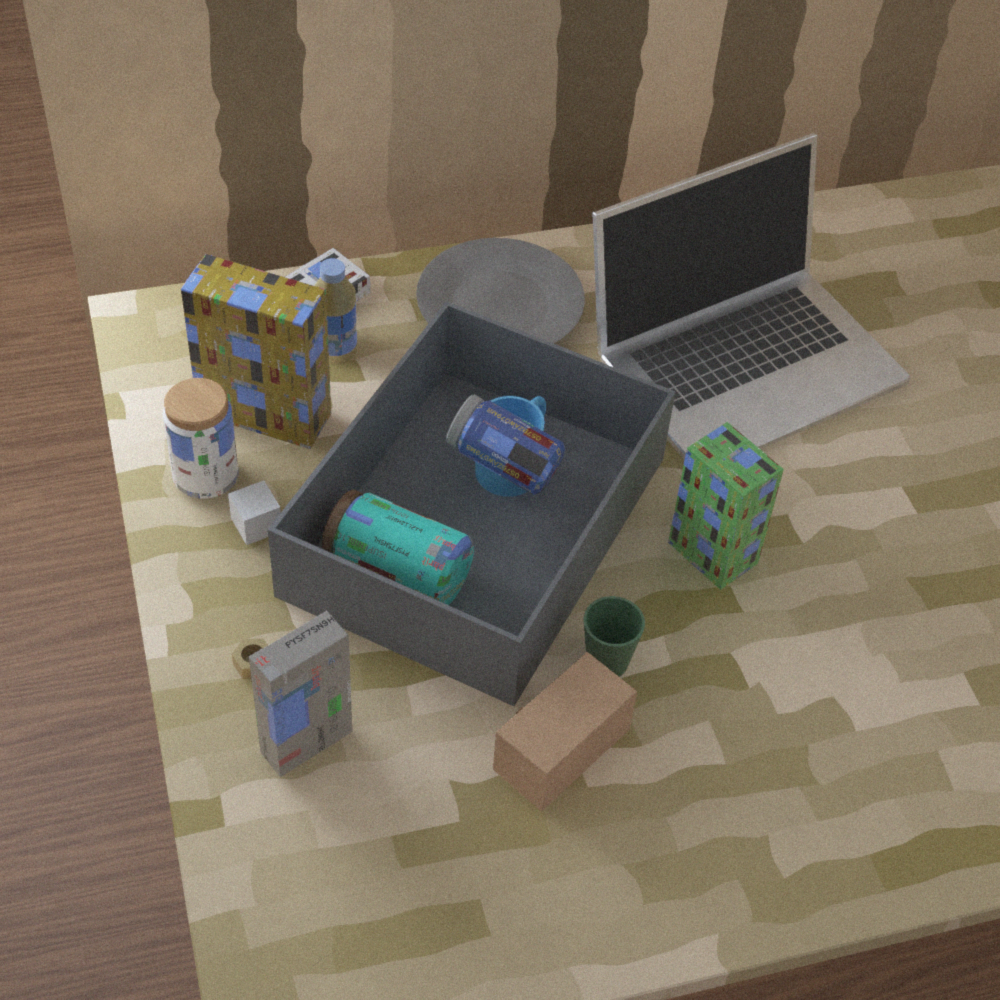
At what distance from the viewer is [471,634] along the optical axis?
5.712ft

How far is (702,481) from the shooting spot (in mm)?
1832

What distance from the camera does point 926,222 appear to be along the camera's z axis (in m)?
2.33

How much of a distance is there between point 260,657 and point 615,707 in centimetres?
36.7

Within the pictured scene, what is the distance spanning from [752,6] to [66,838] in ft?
4.86

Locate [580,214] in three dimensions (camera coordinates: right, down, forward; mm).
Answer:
(116, -411, 2427)

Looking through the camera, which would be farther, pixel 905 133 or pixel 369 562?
pixel 905 133

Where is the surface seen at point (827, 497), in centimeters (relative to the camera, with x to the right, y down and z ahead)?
(39.0, -0.3, 200.8)

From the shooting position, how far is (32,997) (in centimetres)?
223.3

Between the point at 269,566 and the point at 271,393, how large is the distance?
0.21m

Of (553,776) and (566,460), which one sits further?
(566,460)

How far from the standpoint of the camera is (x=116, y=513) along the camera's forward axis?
2.76 metres

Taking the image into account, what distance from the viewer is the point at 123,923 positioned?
2.31 m

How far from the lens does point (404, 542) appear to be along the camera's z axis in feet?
5.98

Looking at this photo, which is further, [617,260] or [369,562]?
[617,260]

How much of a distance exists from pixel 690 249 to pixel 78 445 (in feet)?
4.01

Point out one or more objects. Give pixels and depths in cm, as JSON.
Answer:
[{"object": "box", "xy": [302, 693], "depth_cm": 165.0}]

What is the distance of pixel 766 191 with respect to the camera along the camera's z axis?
83.47 inches
